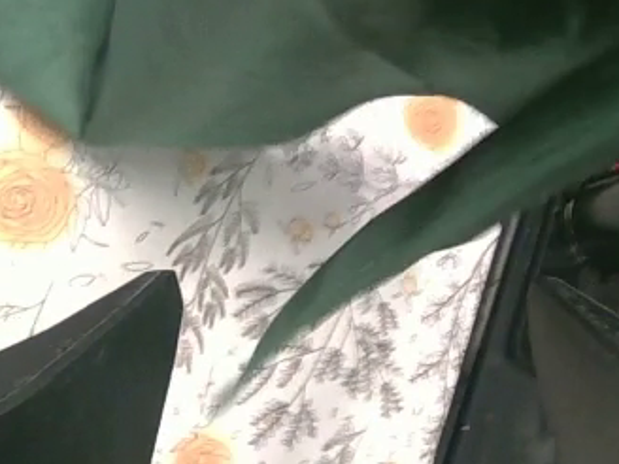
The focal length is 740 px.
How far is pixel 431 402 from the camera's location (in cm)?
39.0

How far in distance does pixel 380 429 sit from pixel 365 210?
112 millimetres

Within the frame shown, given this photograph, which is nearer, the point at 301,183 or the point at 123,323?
the point at 123,323

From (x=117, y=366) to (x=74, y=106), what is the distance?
0.795ft

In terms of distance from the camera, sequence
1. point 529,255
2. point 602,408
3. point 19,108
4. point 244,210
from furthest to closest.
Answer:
point 529,255, point 244,210, point 19,108, point 602,408

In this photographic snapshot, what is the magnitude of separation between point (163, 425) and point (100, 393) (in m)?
0.235

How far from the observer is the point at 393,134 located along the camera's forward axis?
1.332ft

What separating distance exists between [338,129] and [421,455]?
17.5 cm

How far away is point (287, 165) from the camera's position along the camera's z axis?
0.377 meters

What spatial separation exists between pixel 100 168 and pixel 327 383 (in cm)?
14.8

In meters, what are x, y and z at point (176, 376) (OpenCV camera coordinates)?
(-0.059, 0.064, 0.339)

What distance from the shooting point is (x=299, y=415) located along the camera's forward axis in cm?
36.0

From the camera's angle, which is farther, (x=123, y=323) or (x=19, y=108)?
(x=19, y=108)

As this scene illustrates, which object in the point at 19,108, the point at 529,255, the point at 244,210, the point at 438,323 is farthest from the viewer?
the point at 529,255

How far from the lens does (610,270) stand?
420 mm

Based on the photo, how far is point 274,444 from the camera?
13.88 inches

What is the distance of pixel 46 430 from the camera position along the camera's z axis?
0.092 meters

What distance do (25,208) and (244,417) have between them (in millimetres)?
135

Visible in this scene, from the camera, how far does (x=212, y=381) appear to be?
13.60 inches

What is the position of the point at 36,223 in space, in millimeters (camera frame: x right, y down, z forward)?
(-117, -4, 325)

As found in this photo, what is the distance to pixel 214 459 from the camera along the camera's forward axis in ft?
1.118

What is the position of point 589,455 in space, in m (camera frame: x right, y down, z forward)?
(0.043, 0.034, 0.111)
